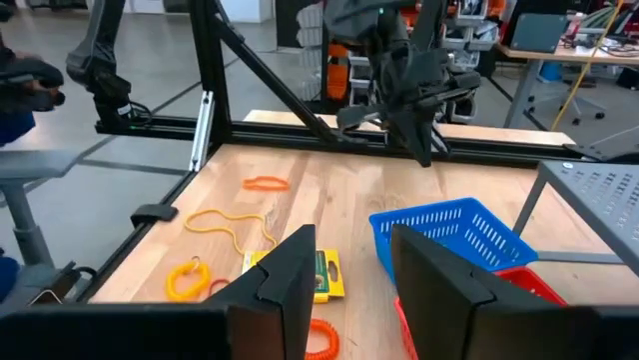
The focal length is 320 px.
**Question:** Please compute the straight-line distance between the spot at pixel (x=548, y=83) and the spot at pixel (x=129, y=249). Give it in cm.
**Answer:** 418.2

**Question:** In this picture, how far from the camera is the spot at pixel (x=129, y=249)? Give it in cm.
**Answer:** 41.2

**Question:** Which one is closer up, the spot at pixel (x=548, y=83) or the spot at pixel (x=404, y=183)?
**Answer:** spot at pixel (x=404, y=183)

